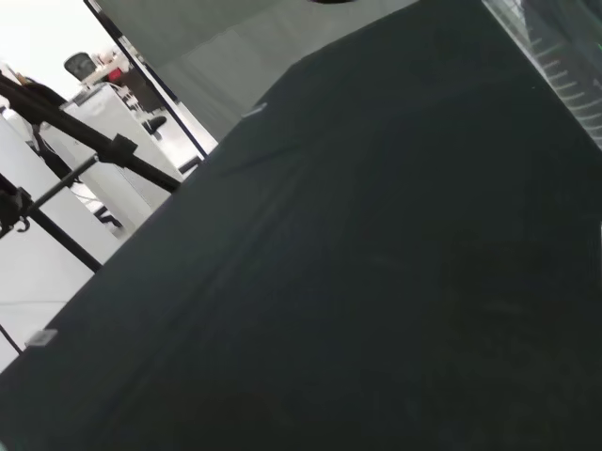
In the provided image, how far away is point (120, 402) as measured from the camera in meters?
0.378

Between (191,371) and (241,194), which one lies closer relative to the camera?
(191,371)

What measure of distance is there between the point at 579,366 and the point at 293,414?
0.131 metres

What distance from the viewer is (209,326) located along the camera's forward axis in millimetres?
392

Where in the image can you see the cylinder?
[564,56]

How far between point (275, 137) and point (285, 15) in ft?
3.658

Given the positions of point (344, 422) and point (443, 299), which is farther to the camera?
point (443, 299)

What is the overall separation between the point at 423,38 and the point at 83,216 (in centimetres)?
234.7

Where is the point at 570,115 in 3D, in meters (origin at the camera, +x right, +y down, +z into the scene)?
(0.161, -0.067, 0.349)

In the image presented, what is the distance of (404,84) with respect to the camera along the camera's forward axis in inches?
21.64

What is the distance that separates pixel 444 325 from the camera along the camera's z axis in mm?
268

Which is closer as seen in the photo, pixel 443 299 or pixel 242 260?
pixel 443 299

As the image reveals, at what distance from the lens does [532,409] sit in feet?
0.689

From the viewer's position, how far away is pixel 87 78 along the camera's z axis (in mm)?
6463

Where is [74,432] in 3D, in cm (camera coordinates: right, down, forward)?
(-15.0, 13.6, 38.0)

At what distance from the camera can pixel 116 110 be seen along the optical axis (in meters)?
2.676

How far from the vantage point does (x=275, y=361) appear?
31.9cm
